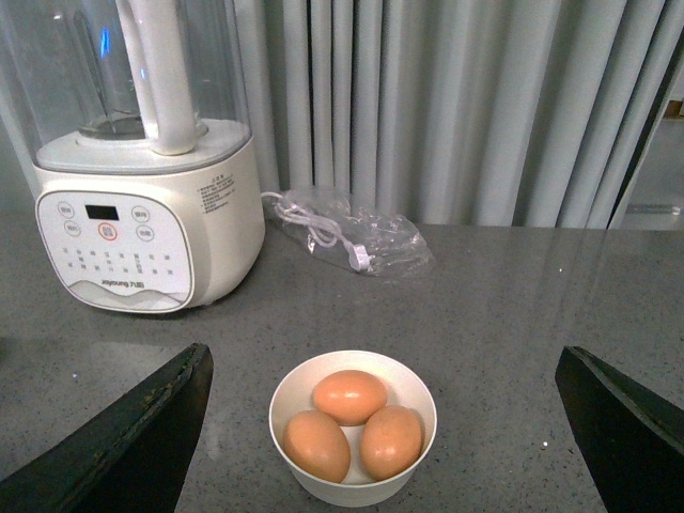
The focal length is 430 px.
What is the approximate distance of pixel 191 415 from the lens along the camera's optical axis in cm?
8.9

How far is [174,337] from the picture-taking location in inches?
17.14

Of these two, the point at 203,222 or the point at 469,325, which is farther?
the point at 469,325

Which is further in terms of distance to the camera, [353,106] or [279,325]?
[353,106]

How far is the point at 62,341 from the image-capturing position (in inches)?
16.87

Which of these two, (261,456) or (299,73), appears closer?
(261,456)

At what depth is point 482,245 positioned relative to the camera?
616 millimetres

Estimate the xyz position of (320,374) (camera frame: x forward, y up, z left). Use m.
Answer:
(0.344, -0.091, 0.018)

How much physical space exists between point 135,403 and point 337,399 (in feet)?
0.85

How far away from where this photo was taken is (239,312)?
47.2cm

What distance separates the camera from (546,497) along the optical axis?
0.968 ft

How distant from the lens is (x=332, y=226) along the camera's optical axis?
0.60 metres

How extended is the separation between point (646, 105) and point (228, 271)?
0.58m

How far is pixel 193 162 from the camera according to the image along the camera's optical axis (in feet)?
1.25

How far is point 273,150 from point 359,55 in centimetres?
18.3

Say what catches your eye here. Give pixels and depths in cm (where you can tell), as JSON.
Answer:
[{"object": "clear plastic bag", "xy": [353, 237]}, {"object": "white bowl", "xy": [353, 425], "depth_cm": 32.2}]

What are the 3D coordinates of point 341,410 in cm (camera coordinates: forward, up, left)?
(31.7, -11.1, 0.1)

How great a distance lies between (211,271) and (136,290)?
2.91 inches
